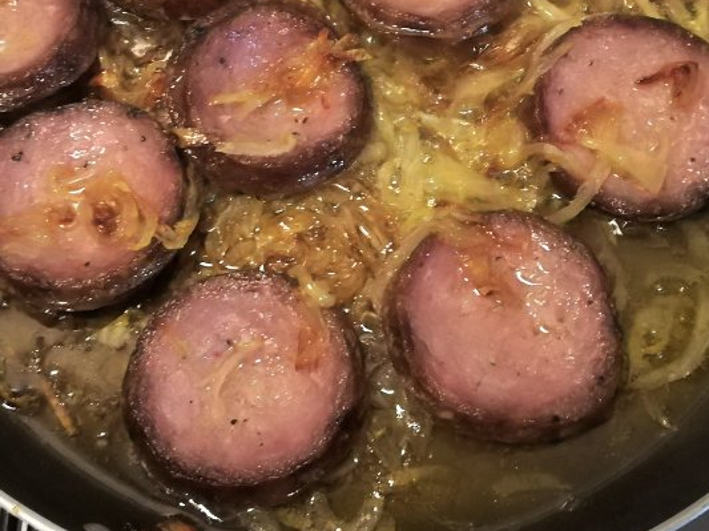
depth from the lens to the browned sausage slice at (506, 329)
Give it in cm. 30.0cm
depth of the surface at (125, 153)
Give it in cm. 31.3cm
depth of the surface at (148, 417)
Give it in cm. 29.2cm
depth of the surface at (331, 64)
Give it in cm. 32.1cm
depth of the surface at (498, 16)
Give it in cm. 33.4cm
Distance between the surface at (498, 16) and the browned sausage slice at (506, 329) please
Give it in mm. 83mm
